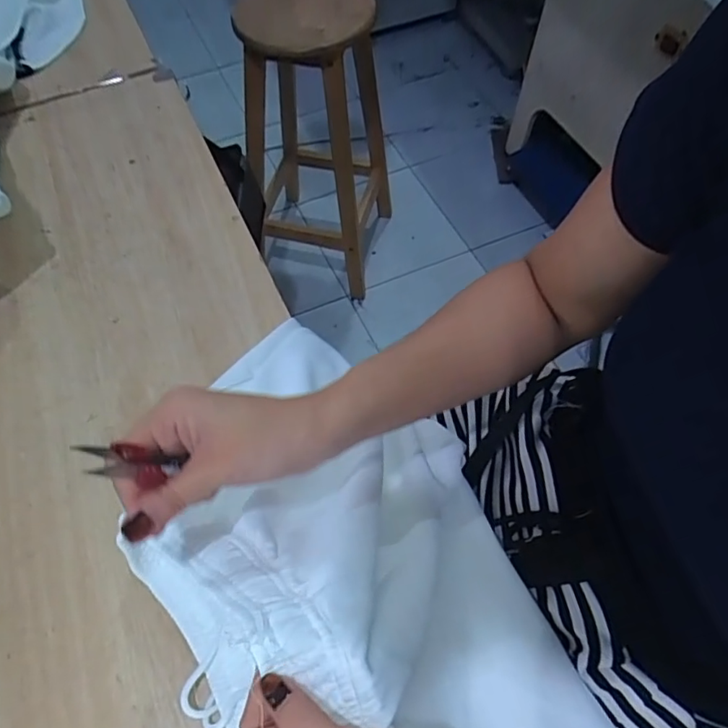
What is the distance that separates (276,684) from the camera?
0.226 metres

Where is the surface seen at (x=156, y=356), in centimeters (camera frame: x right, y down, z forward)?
(-20.0, -0.5, 50.8)

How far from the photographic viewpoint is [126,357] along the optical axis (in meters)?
0.506

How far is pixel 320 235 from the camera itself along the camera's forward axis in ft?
4.516

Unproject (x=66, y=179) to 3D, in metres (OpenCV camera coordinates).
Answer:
(-0.344, -0.209, 0.625)

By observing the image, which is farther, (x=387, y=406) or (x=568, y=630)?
(x=568, y=630)

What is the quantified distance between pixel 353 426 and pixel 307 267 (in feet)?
4.253

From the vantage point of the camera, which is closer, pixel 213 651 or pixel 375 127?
pixel 213 651

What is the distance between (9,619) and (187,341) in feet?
0.914

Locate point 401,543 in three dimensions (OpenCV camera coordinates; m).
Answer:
(0.026, 0.128, 0.367)

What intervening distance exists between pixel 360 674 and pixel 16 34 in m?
0.903

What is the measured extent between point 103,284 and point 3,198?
109mm

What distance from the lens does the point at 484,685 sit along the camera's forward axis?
345 mm

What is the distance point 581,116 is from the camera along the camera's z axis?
54.46 inches

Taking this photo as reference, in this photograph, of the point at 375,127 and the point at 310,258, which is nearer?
the point at 375,127

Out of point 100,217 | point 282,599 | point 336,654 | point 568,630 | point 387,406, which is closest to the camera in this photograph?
point 336,654

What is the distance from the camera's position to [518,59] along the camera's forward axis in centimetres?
201.7

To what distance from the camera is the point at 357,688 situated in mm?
236

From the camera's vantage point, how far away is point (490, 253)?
161.8 centimetres

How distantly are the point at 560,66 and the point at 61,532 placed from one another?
4.477 feet

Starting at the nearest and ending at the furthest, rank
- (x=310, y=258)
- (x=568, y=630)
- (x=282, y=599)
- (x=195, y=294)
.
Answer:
(x=282, y=599), (x=568, y=630), (x=195, y=294), (x=310, y=258)

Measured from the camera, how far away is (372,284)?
1.537 m

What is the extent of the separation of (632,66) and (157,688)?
59.39 inches
